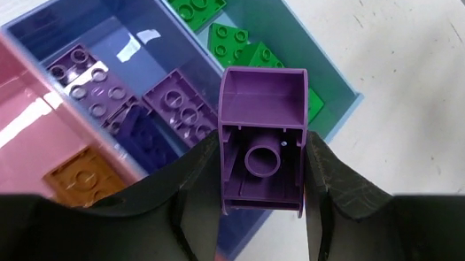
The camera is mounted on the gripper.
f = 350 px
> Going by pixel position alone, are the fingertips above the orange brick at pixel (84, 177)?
yes
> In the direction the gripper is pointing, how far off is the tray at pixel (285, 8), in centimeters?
12.7 cm
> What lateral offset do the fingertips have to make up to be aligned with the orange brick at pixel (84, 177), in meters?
0.115 m left
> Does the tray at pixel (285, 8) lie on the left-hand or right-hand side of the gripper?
right
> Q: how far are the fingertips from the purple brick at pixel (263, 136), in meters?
0.018 m
